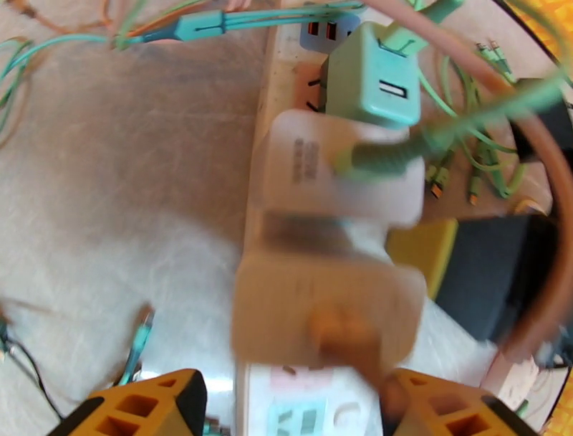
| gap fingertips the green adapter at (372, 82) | 10 centimetres |
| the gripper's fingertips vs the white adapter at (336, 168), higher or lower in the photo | lower |
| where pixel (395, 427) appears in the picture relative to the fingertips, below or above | below |
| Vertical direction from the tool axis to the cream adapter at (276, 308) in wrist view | up |
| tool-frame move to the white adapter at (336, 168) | right by 1 centimetre; up by 6 centimetres; forward by 2 centimetres |
